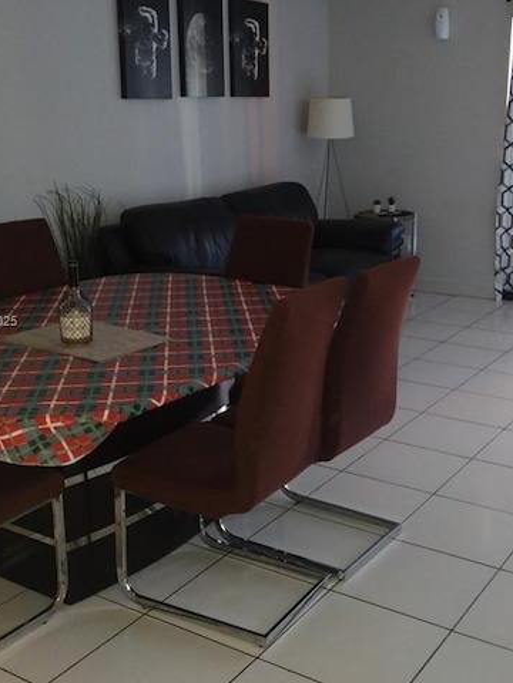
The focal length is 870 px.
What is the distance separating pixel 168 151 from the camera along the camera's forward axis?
5.17 metres

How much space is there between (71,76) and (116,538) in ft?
8.86

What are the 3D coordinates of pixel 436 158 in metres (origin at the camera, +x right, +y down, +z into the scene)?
(1.30, -1.32, 6.22)

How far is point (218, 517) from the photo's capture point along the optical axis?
235 centimetres

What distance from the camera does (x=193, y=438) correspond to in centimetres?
269

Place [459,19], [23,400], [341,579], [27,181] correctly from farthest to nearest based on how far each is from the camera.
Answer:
[459,19]
[27,181]
[341,579]
[23,400]

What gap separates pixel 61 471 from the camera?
253 centimetres

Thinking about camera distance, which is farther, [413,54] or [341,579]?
[413,54]

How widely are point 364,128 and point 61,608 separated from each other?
15.6 feet

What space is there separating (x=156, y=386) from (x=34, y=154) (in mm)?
2427

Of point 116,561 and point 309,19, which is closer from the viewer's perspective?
point 116,561

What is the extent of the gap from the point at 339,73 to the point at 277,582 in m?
4.72

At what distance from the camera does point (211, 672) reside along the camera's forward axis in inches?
91.5

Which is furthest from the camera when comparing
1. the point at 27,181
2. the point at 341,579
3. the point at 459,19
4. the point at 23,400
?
the point at 459,19

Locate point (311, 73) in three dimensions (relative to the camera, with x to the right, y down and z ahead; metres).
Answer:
(0.41, -1.98, 6.39)

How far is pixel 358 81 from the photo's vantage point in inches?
253

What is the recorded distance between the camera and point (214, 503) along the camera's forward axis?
7.63ft

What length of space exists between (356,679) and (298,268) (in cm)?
187

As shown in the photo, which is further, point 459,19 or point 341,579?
point 459,19

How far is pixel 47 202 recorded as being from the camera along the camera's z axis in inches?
175

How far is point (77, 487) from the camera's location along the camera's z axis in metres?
2.65

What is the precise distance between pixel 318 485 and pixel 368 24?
413 cm

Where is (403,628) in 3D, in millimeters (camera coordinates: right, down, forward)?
(419, 814, 2480)
